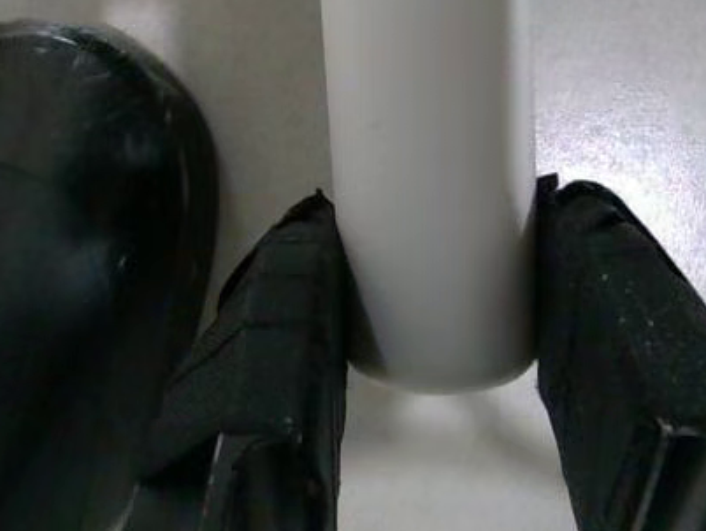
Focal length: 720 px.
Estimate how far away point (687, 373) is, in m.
0.06
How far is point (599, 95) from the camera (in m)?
0.14
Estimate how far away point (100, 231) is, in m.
0.14
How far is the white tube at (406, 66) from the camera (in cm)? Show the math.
Actual size: about 2.3 cm
Opposite edges: (326, 70), (529, 61)
Apparent size = sqrt((529 - 326)^2 + (70 - 61)^2) = 203 px
Depth = focal length * actual size / apparent size = 720 * 2.3 / 203 = 8.2 cm
